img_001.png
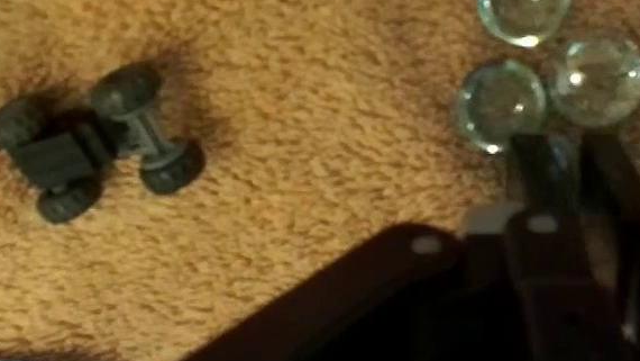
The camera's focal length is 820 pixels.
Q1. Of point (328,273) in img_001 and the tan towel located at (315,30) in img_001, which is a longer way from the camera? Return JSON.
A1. {"result": "tan towel located at (315,30) in img_001"}

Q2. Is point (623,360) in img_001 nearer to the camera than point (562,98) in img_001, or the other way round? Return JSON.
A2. {"result": "point (623,360) in img_001"}

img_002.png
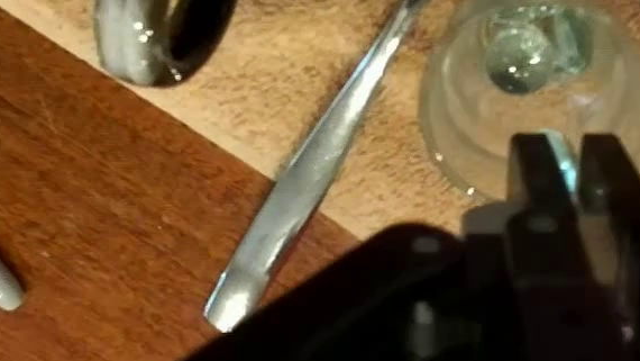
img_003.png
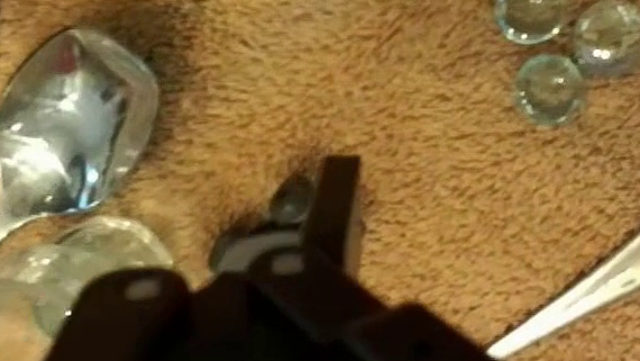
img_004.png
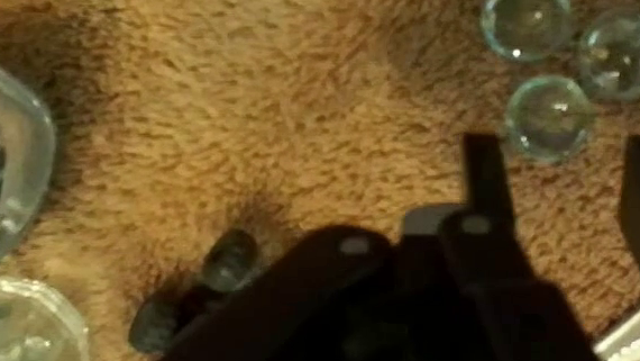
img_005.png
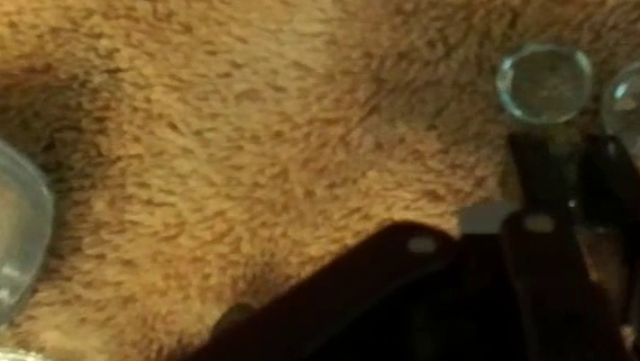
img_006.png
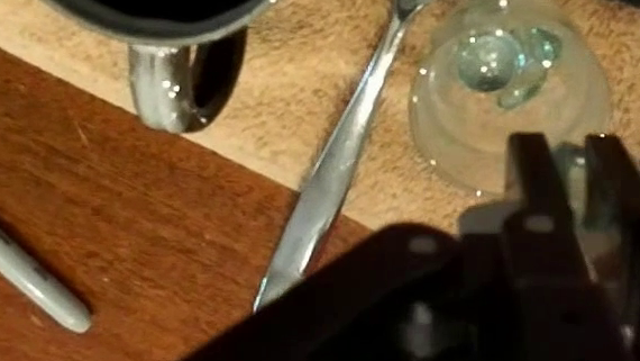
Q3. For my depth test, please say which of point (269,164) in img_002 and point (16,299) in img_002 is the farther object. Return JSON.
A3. {"result": "point (16,299) in img_002"}

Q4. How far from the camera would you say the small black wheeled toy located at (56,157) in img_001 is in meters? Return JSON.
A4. {"result_m": 0.172}

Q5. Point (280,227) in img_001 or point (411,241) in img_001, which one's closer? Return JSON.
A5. {"result": "point (411,241) in img_001"}

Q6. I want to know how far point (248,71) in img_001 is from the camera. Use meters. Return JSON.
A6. {"result_m": 0.173}

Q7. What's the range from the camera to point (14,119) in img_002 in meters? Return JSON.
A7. {"result_m": 0.280}

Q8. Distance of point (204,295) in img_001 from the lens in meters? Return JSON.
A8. {"result_m": 0.188}

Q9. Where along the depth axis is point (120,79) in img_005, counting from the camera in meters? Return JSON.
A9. {"result_m": 0.172}

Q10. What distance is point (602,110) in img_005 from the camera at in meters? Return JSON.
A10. {"result_m": 0.163}

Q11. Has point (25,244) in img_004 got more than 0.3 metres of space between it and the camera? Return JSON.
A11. {"result": false}

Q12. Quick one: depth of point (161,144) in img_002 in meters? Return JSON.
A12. {"result_m": 0.272}

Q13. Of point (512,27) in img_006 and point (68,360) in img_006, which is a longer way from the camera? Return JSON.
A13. {"result": "point (68,360) in img_006"}

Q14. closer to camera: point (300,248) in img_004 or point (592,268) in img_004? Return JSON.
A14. {"result": "point (300,248) in img_004"}

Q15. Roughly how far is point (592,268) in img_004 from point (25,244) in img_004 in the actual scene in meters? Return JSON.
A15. {"result_m": 0.128}

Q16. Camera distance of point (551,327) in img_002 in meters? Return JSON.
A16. {"result_m": 0.094}

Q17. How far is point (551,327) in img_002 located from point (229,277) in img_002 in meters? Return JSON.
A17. {"result_m": 0.200}

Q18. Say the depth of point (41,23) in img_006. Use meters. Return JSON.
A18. {"result_m": 0.284}

